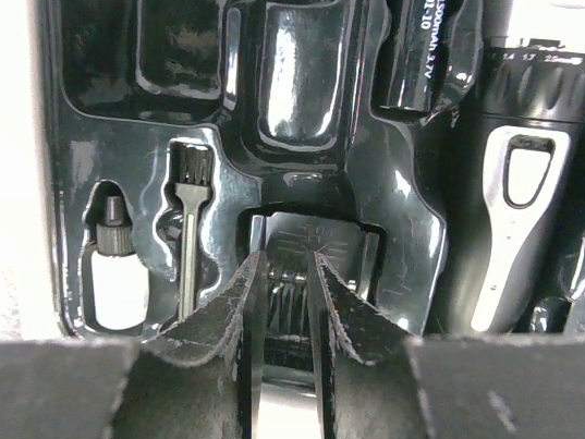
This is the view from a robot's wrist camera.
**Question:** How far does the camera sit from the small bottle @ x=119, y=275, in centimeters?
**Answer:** 16.2 centimeters

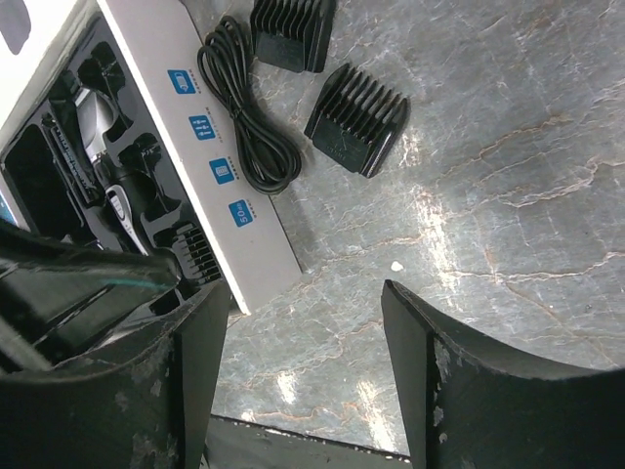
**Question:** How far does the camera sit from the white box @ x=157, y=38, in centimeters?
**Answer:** 22.7 centimeters

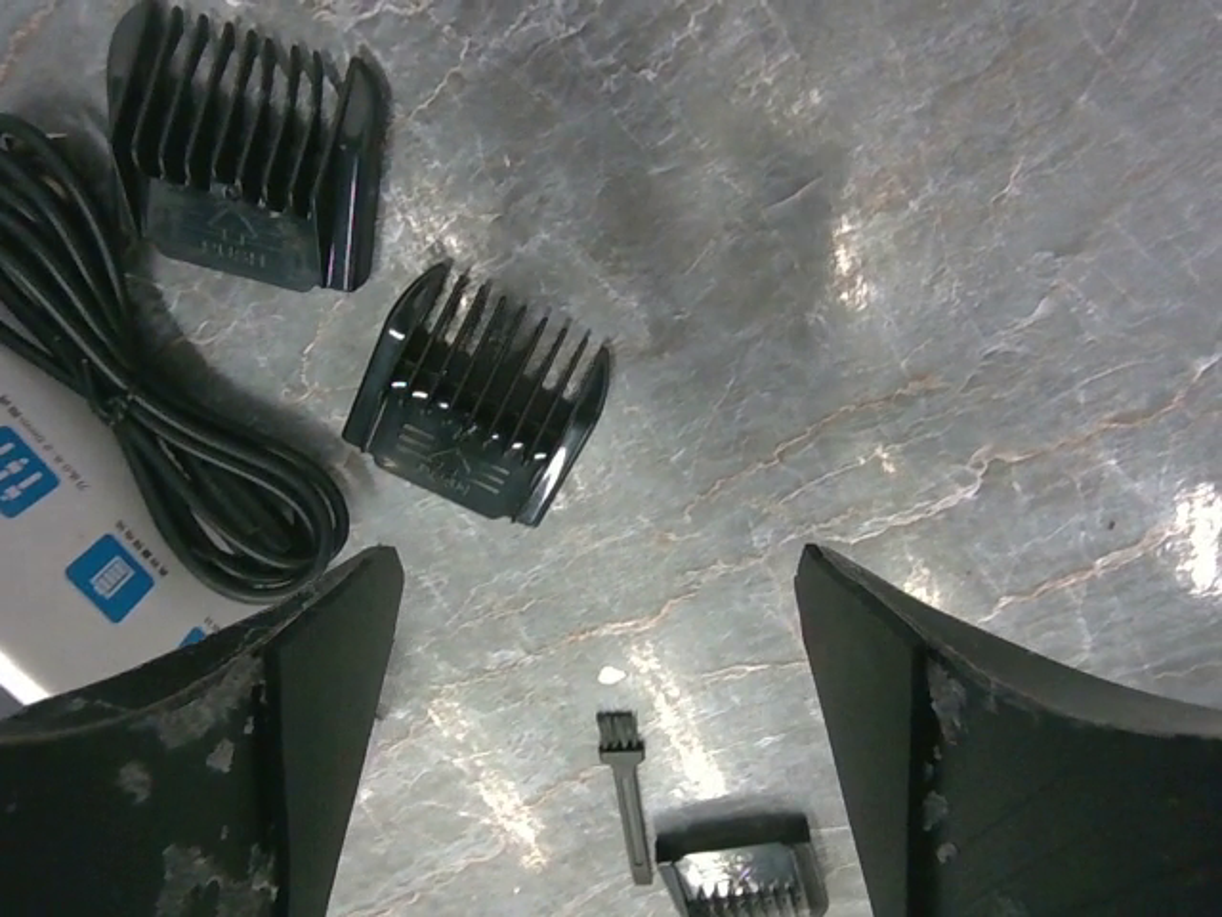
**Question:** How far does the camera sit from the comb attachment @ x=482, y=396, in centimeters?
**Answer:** 16.0 centimeters

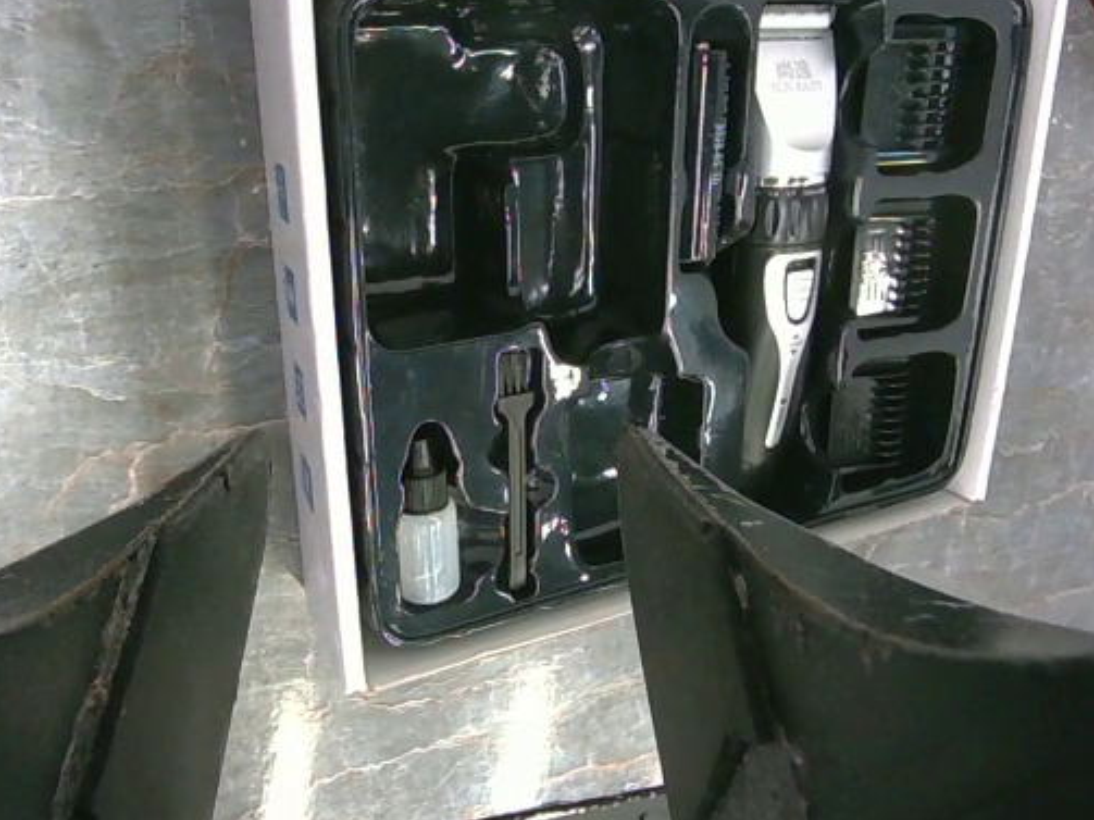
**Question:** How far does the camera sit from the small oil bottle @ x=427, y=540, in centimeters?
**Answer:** 25.8 centimeters

